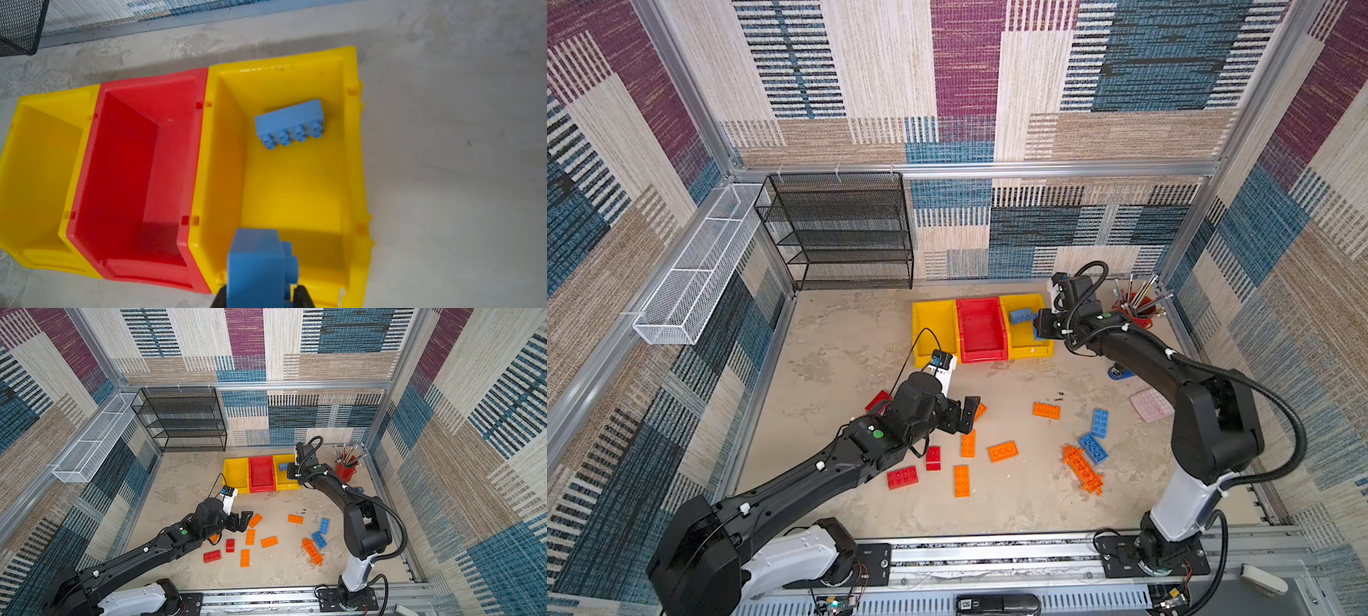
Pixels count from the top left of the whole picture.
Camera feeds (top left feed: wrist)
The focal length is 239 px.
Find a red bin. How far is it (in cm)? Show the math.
Pixel: (150, 79)
Endpoints: (136, 79), (139, 282)
Size in pixels = √((139 − 136)² + (282 − 79)²) = 203 px
Actual size ≈ 18.1 cm
Depth = focal length × actual size ÷ size in pixels = 239 × 18.1 ÷ 203 = 21.3 cm
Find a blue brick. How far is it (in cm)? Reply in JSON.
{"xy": [256, 265], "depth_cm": 7.9}
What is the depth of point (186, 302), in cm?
24.3
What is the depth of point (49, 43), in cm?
43.5
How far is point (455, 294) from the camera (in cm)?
18.6
